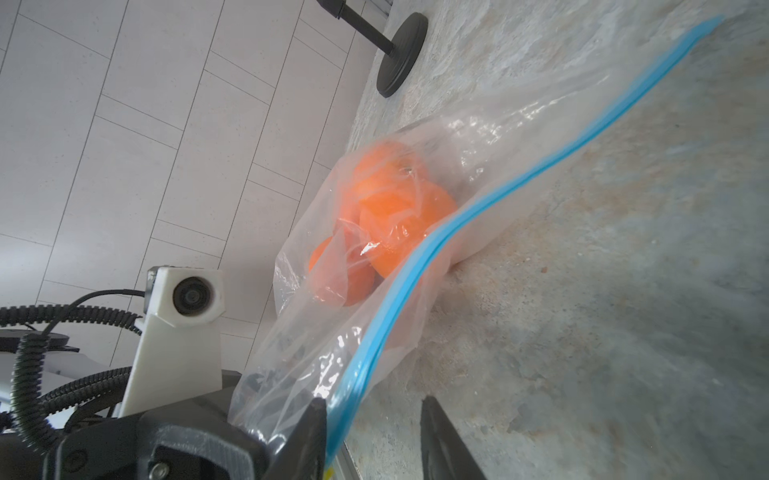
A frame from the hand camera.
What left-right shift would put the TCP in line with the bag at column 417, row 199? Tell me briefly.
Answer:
I'd say 3 cm right.
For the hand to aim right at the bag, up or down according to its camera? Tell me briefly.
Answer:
Shift up, then it points at the bag.
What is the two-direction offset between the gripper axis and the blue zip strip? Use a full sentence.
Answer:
Move 1 cm left and 1 cm up to align with the blue zip strip.
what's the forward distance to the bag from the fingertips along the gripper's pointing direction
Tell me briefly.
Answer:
Close to 12 cm.
